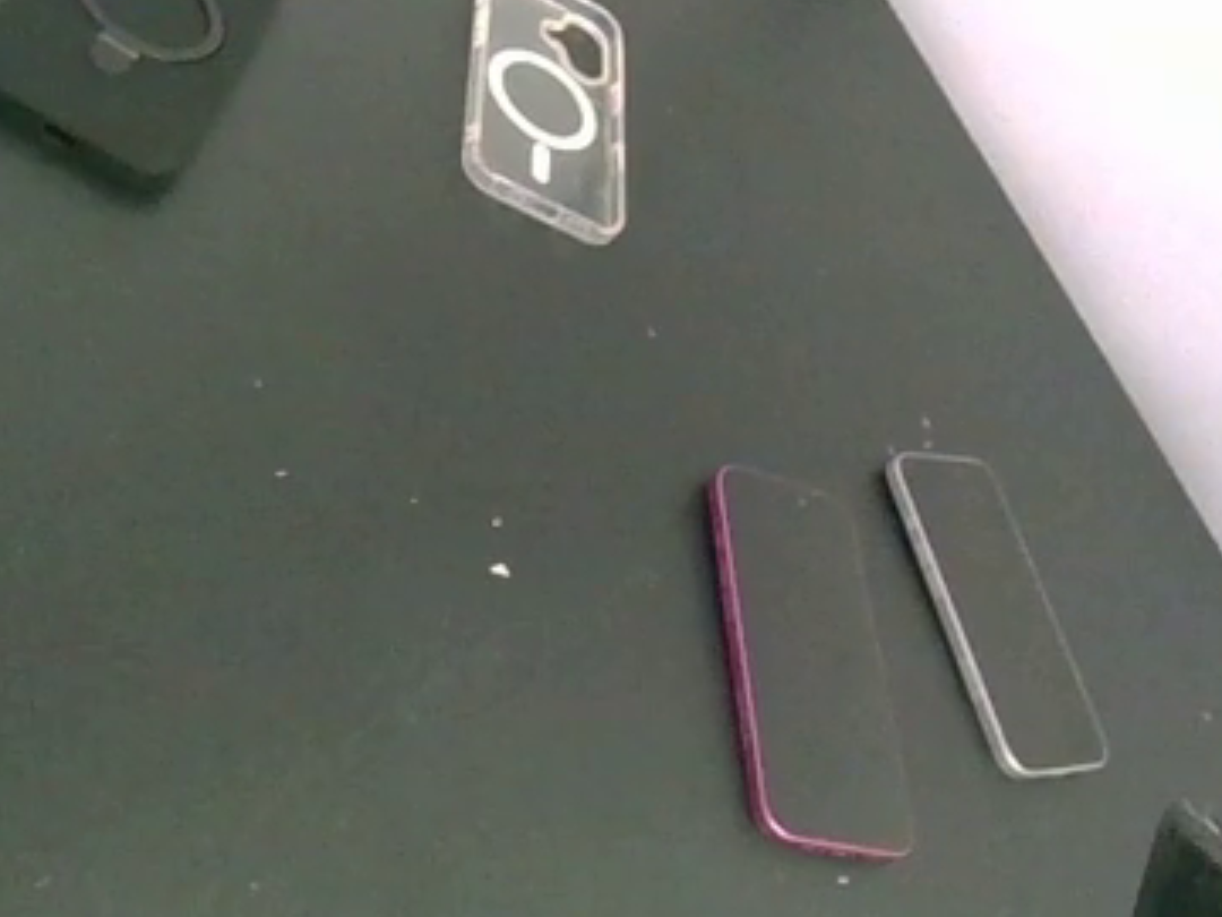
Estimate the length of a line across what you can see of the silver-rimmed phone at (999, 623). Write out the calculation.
Physical size ≈ 14.9 cm
Opposite edges: (933, 452), (1059, 775)
Apparent size = √((1059 - 933)² + (775 - 452)²) = 347 px
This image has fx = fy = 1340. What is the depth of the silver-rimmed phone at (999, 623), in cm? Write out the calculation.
Distance from the camera = focal length × physical size / apparent size = 1340 × 14.9 / 347 = 57.5 cm
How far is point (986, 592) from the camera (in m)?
0.577
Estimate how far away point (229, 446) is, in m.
0.403
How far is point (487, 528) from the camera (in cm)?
44.3
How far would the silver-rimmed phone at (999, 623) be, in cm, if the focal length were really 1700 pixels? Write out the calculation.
Distance from the camera = focal length × physical size / apparent size = 1700 × 14.9 / 347 = 73.0 cm
